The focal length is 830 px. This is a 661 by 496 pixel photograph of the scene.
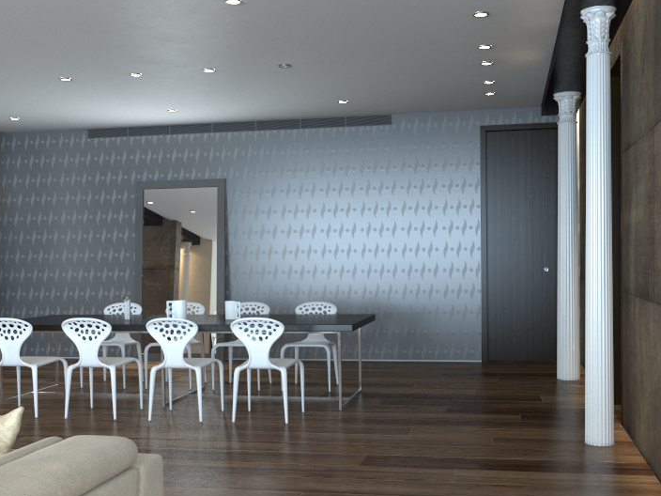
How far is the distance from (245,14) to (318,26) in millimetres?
607

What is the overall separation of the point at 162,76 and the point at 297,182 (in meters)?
2.84

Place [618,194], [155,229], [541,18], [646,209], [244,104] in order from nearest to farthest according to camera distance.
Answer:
[646,209], [541,18], [618,194], [244,104], [155,229]

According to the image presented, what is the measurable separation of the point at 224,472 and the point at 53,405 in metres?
3.07

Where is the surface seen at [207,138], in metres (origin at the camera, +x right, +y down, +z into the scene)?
(-1.55, -1.38, 10.64)

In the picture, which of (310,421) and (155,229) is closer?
(310,421)

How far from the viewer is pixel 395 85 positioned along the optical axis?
27.7ft

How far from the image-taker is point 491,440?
571 cm

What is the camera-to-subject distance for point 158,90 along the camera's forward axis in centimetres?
856

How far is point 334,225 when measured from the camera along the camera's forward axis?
10.3 m

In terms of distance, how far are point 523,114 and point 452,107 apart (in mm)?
857

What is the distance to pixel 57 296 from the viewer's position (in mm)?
11065

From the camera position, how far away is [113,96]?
883 centimetres

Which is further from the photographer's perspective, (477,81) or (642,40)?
(477,81)

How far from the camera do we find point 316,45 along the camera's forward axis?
22.4 ft

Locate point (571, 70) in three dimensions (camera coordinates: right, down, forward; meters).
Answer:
(2.13, -1.56, 7.40)

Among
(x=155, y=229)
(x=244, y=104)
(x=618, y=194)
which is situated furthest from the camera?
(x=155, y=229)

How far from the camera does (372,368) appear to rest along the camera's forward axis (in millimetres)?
9466

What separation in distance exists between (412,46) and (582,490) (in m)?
3.91

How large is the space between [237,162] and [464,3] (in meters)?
5.28

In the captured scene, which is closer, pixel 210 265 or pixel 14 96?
pixel 14 96

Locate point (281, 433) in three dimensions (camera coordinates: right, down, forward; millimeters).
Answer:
(-362, 1361, 6057)

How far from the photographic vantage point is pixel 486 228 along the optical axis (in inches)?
393
